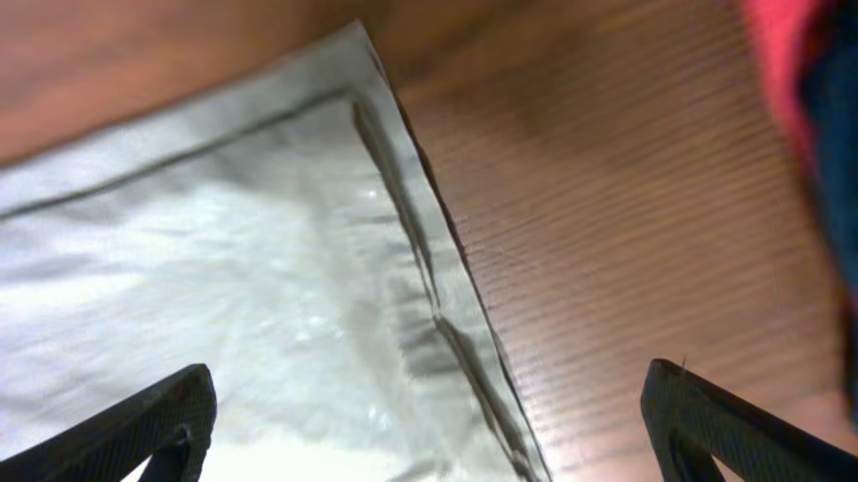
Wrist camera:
**Question:** to reach the navy cloth garment at (829, 86) do the jaws go right? Yes or no?
**Answer:** Yes

**Question:** If the hand keeps moving straight where it points, how far until the fingertips are level with the navy cloth garment at (829, 86) in mm?
**Answer:** Approximately 58 millimetres.

